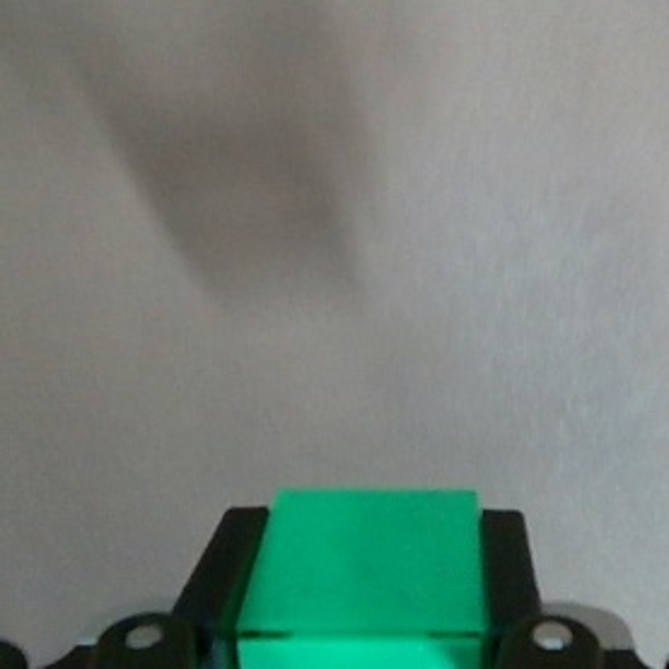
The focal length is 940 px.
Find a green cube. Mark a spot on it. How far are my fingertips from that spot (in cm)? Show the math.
Where the fingertips would meet: at (373, 603), depth ≈ 16.4 cm
Green cube: at (358, 650), depth ≈ 11.9 cm
Ahead = object depth − fingertip depth = 11.9 − 16.4 = -4.5 cm
Right of the fingertips ≈ 0.1 cm
Down from the fingertips ≈ -1.1 cm
Total distance = √(ahead² + right² + down²) = √((-4.5)² + 0.1² + (-1.1)²) = 4.6 cm
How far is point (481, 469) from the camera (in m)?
0.242
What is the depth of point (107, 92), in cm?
19.8
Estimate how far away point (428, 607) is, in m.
0.125
